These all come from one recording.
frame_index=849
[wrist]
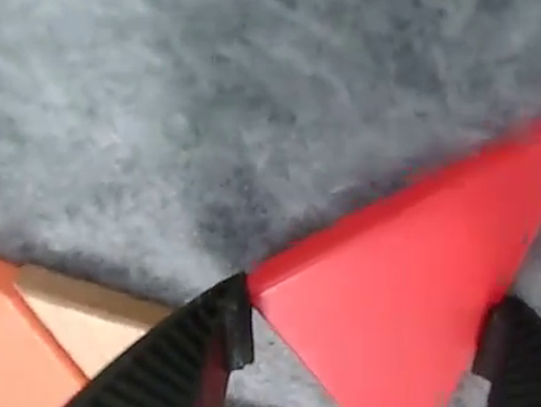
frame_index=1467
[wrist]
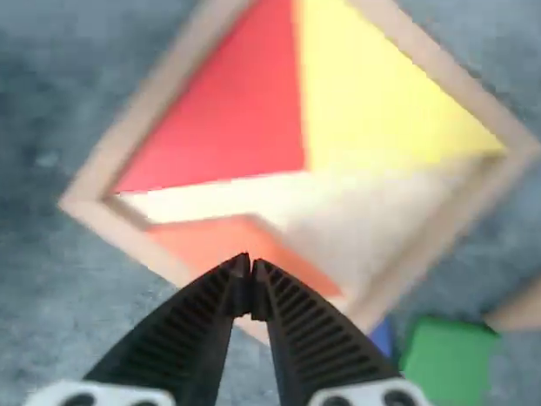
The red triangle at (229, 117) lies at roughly 14 centimeters from the camera.
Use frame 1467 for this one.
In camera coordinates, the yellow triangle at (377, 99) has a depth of 13 centimeters.
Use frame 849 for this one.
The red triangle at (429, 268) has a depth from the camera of 11 centimeters.
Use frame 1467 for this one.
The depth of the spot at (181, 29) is 14 centimeters.
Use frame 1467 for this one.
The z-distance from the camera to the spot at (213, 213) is 15 centimeters.
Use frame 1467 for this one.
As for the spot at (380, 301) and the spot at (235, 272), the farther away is the spot at (380, 301).
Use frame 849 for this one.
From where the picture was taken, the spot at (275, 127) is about 11 centimeters away.
